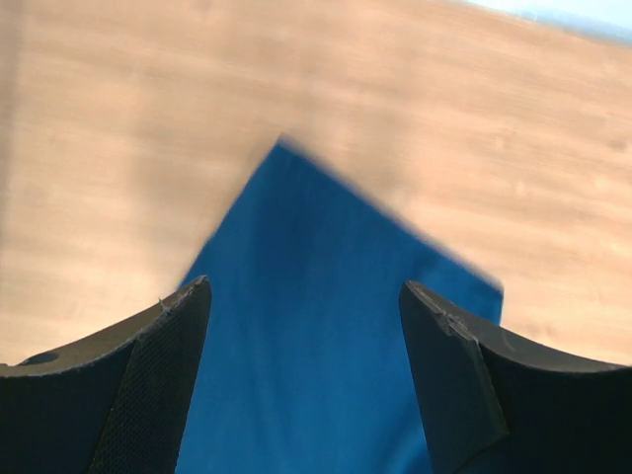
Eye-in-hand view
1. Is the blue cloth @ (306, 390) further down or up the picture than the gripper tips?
down
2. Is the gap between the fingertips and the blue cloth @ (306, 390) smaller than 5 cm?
no
